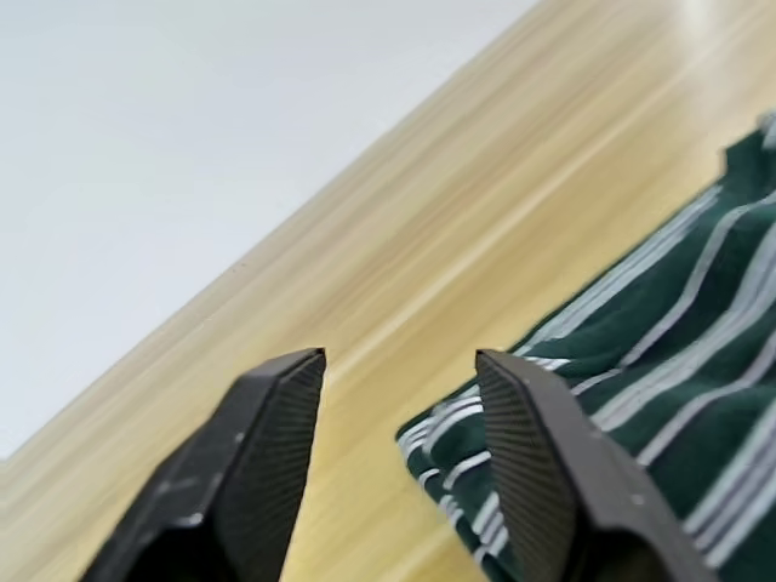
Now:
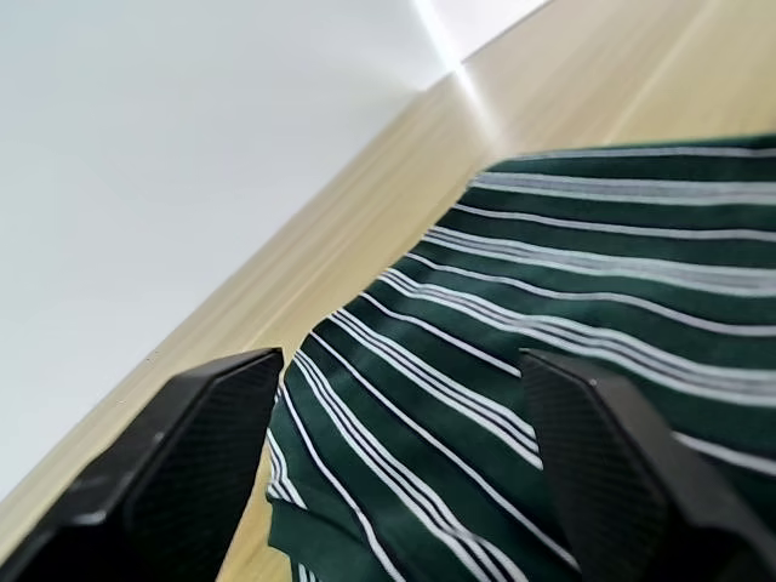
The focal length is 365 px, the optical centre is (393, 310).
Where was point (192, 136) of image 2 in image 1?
out of view
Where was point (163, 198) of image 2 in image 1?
[290, 83]
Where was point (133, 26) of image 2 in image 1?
out of view
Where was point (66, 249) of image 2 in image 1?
[169, 141]
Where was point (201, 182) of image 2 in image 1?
[341, 65]
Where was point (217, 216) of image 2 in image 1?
[353, 118]
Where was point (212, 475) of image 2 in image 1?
on the gripper
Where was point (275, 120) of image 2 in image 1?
out of view
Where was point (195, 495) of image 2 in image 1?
on the gripper
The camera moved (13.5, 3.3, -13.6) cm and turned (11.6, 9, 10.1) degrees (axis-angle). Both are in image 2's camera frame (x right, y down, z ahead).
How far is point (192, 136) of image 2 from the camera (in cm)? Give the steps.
Match in image 1: out of view, so can't triangulate
Estimated depth ≈ 55.4 cm
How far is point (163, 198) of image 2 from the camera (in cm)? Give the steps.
Match in image 1: (290, 83)
Lens distortion: small
Without the rotation = (290, 83) rotated by (-11.6, -9, -10.1) degrees = (206, 189)
Shift in x = 206 - 163 = 43 px
Pixels from centre = 206 - 393 = -187 px
Depth = (focal length · move right - pixels from centre · move ahead) / shift = (365 · 13.5 - (-187) · (-13.6)) / 43 = (4927.5 - 2543.2) / 43 = 2384.3 / 43 = 55.4 cm
